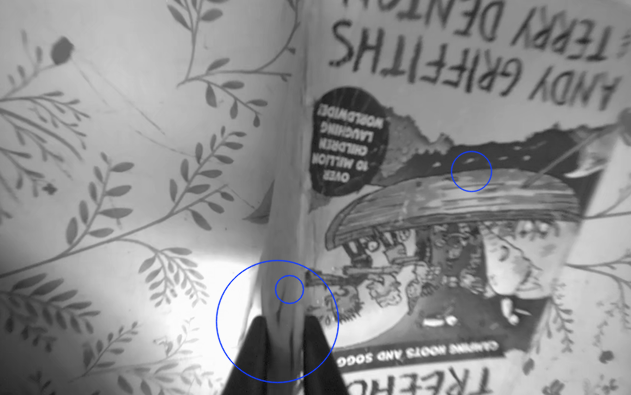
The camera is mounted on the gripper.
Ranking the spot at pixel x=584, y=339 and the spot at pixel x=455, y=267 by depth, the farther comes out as the spot at pixel x=584, y=339.
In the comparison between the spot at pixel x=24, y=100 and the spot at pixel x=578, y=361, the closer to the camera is the spot at pixel x=24, y=100.
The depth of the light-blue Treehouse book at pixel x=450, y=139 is 10.9 cm.
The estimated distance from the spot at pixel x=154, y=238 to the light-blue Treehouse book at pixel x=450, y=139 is 12.4 cm.
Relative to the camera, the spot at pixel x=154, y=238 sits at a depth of 9.7 cm.
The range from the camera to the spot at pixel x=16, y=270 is 8.7 cm.
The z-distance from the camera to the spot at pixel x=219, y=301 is 11.1 cm.
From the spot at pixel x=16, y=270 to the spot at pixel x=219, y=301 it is 7.6 cm.
